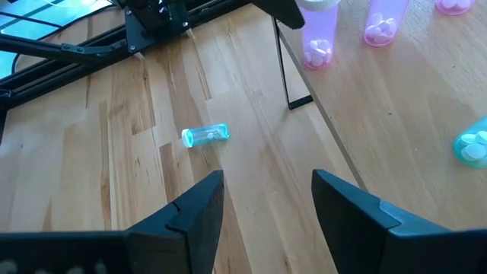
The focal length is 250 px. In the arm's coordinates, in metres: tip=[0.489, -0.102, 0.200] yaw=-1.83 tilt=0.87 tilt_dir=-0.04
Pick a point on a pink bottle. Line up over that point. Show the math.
Pink bottle: at (386, 12)
Spot straight below the gripper: (301, 231)
Offset right in the image ≈ 0.084 m
Offset up in the image ≈ 0.129 m
Image right, in the arm's axes = (cos(yaw), sin(yaw)) = (cos(-1.83), sin(-1.83)) = (-0.256, -0.967)
Image up, in the arm's axes = (-sin(yaw), cos(yaw)) = (0.967, -0.256)
Move = offset right × image right + offset up × image up = 0.084 × (-0.256, -0.967) + 0.129 × (0.967, -0.256) = (0.103, -0.114) m
Target = tip + move = (0.489, -0.102) + (0.103, -0.114) = (0.592, -0.216) m
Distance to move = √(0.103² + (-0.114)²) = 0.154 m
Already lined up (within 0.02 m)? 0.154 ≥ 0.02, so no
